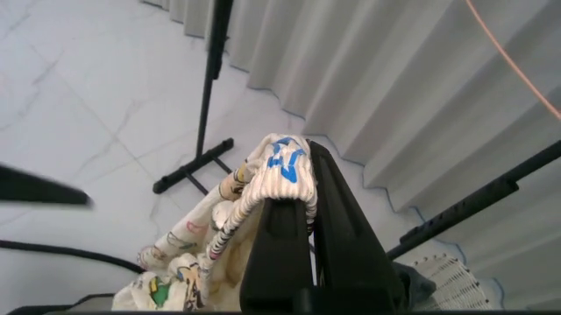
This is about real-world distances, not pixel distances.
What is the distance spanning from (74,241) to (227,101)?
885mm

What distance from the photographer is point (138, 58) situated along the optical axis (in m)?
1.440

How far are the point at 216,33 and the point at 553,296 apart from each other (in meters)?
1.505

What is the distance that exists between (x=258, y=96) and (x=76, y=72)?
847mm

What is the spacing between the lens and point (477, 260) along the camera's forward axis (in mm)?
1213

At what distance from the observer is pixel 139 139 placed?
115.3 cm

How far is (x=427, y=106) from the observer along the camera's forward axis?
3.516 feet

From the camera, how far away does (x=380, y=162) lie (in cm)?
129.4

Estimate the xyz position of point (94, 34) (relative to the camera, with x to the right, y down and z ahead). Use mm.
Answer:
(-946, -638, 1436)

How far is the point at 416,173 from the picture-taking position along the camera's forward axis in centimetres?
122.1

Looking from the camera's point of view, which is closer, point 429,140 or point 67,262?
point 67,262

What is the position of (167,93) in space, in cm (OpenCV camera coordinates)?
(-53.2, -31.5, 135.8)

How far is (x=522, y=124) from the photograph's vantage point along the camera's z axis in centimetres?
89.1

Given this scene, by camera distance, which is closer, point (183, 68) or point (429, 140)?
point (429, 140)

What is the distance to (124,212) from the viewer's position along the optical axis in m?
0.962

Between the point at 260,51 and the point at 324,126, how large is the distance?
0.497 meters

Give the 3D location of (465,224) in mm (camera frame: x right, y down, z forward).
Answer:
(782, 277, 1174)

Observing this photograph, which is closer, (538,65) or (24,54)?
(538,65)

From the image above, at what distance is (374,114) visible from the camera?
121.6 cm

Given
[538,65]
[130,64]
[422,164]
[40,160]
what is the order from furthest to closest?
[130,64] → [422,164] → [40,160] → [538,65]

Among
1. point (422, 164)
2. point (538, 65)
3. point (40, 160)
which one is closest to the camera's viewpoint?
point (538, 65)

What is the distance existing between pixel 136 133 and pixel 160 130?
9.7 centimetres

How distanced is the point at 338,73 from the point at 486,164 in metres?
0.668
